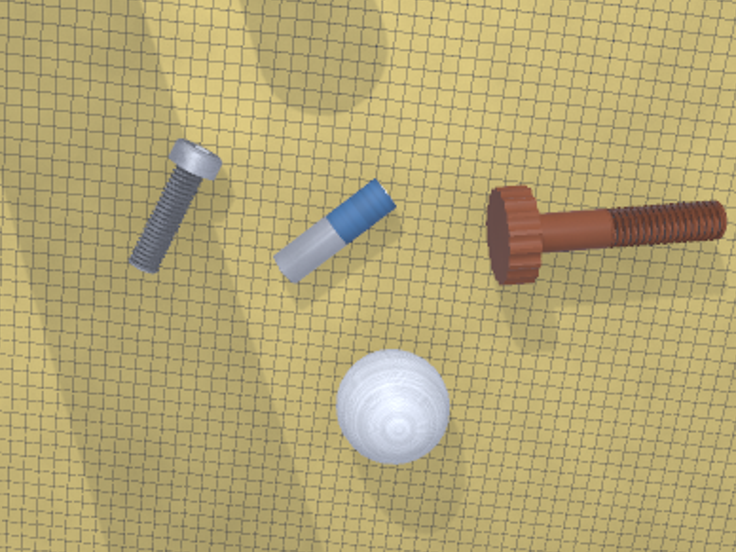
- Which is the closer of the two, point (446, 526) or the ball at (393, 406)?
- the ball at (393, 406)
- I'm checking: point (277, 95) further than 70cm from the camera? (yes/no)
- no
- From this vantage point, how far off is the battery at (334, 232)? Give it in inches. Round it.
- 14in
